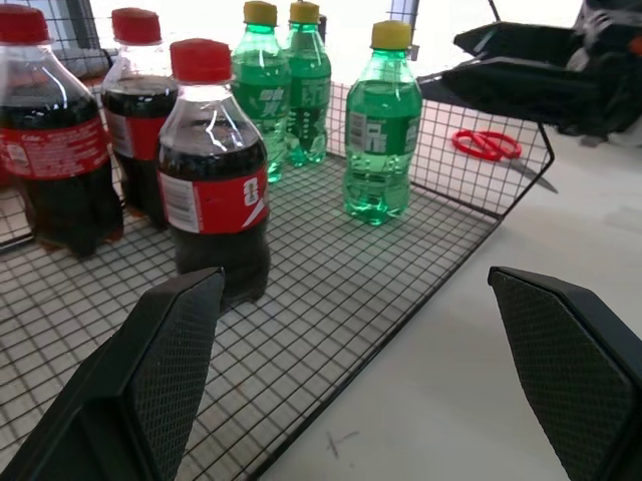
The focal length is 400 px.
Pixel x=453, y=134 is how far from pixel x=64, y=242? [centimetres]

Approx. 49.1 centimetres.

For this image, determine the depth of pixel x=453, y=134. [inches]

Approx. 22.1 inches.

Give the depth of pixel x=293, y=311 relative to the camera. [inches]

Approx. 10.8 inches.

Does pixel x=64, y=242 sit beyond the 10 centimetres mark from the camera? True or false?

True.

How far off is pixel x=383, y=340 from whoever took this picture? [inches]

Approx. 9.9 inches.

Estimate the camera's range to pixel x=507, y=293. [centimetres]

Approx. 9.5 centimetres.

